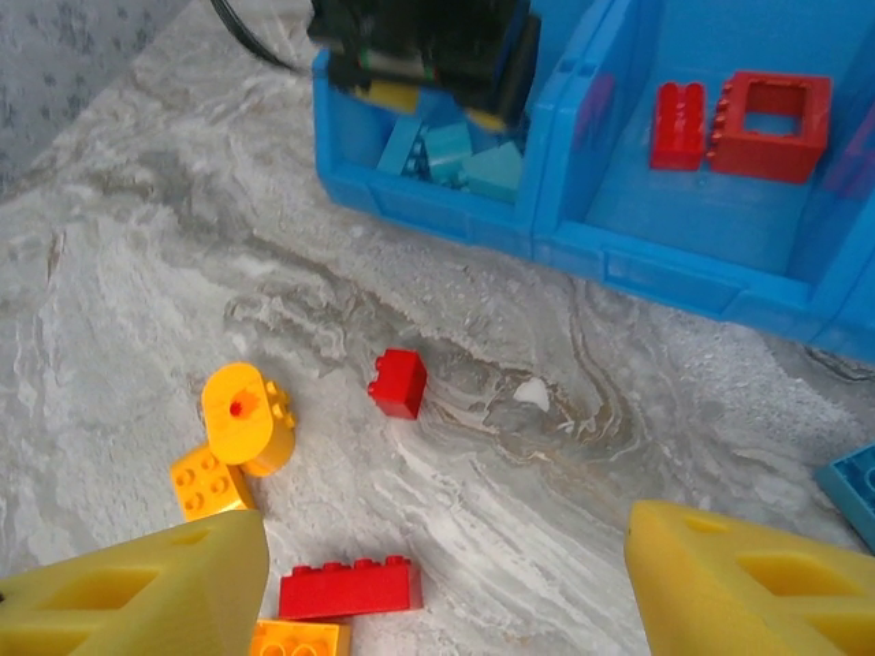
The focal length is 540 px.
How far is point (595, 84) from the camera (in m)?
0.279
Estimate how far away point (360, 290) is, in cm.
36.9
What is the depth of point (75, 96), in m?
0.575
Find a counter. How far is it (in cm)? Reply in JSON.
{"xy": [137, 246], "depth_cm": 42.7}
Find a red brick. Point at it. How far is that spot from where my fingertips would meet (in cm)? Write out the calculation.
Where the fingertips would meet: at (445, 530), depth ~ 9.3 cm
Red brick: at (397, 383), depth ~ 29.6 cm
Ahead = object depth - fingertip depth = 29.6 - 9.3 = 20.3 cm
Right of the fingertips ~ -2.4 cm
Down from the fingertips ~ -0.5 cm
Distance = sqrt(ahead**2 + right**2 + down**2) = sqrt(20.3**2 + (-2.4)**2 + (-0.5)**2) = 20.4 cm
